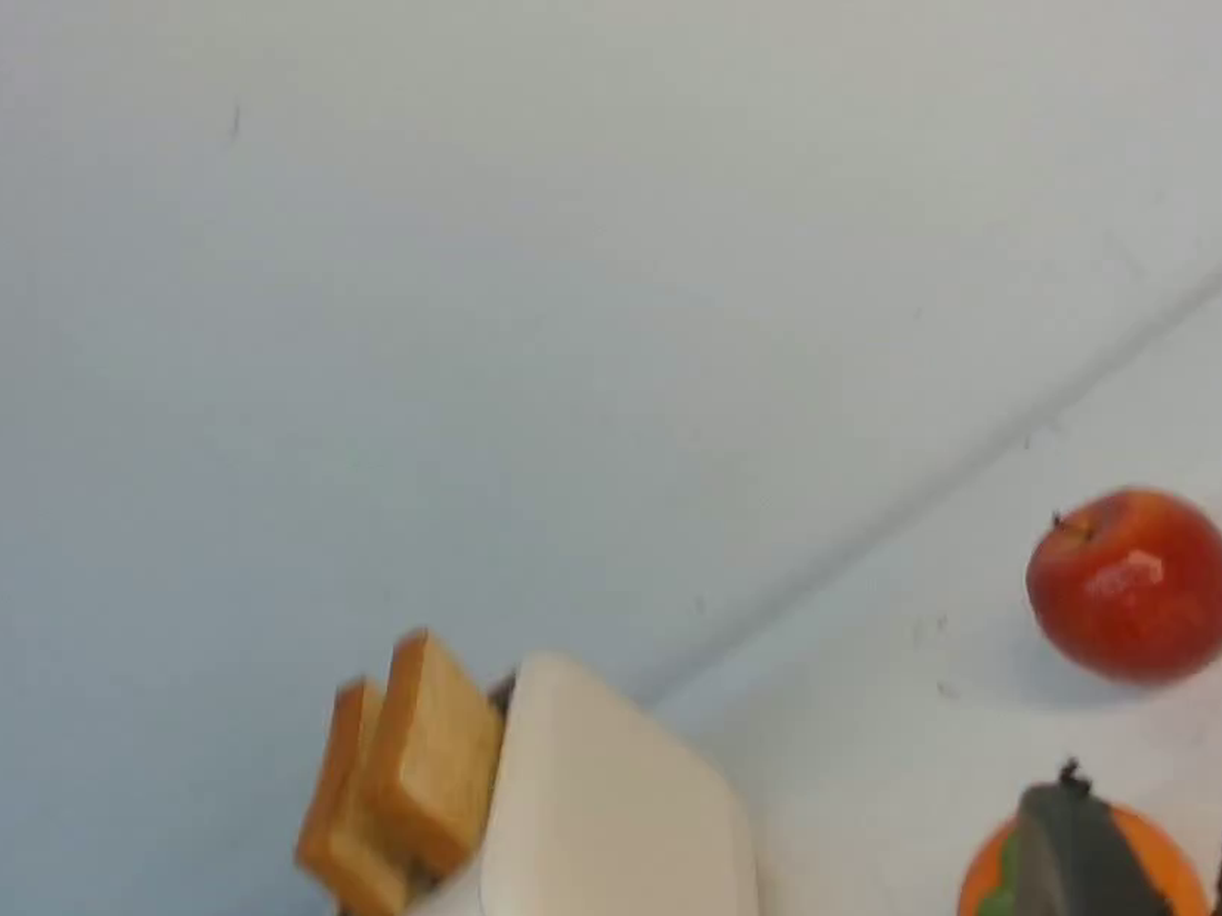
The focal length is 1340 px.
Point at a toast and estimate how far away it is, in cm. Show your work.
Position in the image: (438, 736)
Edge pixels: (374, 739), (496, 769)
Apparent span = sqrt((496 - 374)^2 + (769 - 739)^2) = 126 px
True span: about 5.4 cm
Depth = focal length * true span / apparent span = 1340 * 5.4 / 126 = 57.4 cm
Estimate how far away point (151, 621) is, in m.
0.888
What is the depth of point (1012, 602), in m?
0.672
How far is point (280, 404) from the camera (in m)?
0.807
